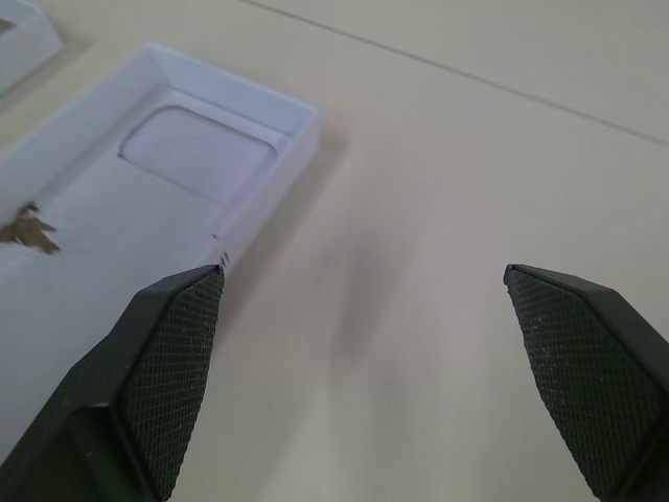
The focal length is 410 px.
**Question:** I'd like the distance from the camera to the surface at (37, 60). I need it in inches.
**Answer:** The camera is 10.4 inches from the surface at (37, 60).

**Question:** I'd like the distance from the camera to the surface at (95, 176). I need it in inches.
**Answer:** The camera is 8.6 inches from the surface at (95, 176).

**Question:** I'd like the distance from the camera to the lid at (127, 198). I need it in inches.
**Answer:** The camera is 8.4 inches from the lid at (127, 198).

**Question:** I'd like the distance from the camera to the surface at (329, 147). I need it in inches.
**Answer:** The camera is 9.0 inches from the surface at (329, 147).

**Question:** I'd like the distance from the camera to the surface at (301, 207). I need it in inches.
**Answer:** The camera is 8.3 inches from the surface at (301, 207).

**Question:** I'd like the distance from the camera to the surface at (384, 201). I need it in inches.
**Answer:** The camera is 8.5 inches from the surface at (384, 201).

